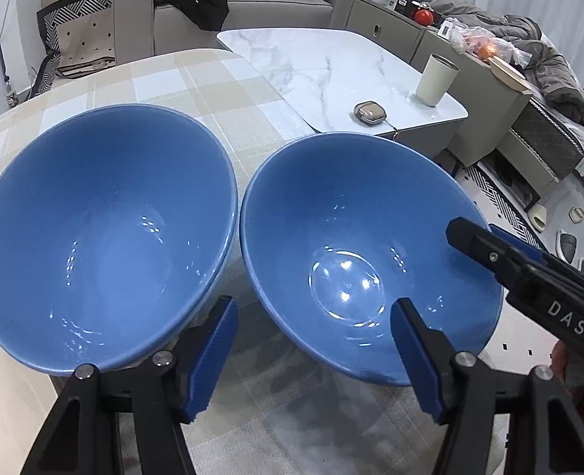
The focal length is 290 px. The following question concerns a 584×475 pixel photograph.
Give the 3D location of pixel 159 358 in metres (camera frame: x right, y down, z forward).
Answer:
(-0.044, 0.040, 0.081)

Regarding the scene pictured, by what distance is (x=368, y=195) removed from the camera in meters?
0.255

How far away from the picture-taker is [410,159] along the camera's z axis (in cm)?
23.8

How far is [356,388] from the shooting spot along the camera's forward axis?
0.232 meters

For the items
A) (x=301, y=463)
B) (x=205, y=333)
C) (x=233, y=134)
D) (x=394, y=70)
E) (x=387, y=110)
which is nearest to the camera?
(x=205, y=333)

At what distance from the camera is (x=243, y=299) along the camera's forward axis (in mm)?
262

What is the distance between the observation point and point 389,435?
20.9cm

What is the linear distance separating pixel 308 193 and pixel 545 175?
2238 mm

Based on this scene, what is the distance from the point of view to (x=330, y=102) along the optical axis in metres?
0.676

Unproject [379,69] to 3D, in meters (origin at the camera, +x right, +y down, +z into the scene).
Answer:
(0.323, -0.639, 0.918)

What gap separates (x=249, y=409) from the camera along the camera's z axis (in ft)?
0.685

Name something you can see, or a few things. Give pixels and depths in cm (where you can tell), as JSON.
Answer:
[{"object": "cream round plate", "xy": [17, 423]}, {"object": "checked beige-and-white cloth-covered worktop", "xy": [145, 77], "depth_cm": 43.7}]

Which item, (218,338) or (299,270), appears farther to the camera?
(299,270)

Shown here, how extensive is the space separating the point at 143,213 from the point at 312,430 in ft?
0.790

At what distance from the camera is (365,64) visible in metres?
0.922

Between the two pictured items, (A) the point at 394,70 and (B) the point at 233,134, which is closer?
(B) the point at 233,134

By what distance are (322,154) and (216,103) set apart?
0.279 metres

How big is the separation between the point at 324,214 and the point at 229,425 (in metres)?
0.205
